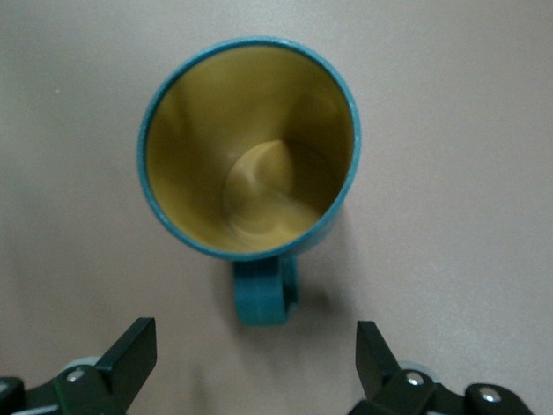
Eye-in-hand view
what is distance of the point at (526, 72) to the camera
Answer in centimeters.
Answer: Approx. 20.5 cm
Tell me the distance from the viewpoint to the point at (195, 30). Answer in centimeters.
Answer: Approx. 24.4 cm
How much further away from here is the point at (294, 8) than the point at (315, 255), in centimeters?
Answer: Approx. 3.4 cm
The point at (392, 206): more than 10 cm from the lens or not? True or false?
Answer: True
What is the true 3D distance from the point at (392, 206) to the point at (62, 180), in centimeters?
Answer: Approx. 22.1 cm
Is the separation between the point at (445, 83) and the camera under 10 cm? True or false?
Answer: False
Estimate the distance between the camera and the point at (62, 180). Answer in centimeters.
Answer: Approx. 23.7 cm
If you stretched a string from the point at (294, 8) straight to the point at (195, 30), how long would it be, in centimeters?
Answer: Approx. 7.2 cm
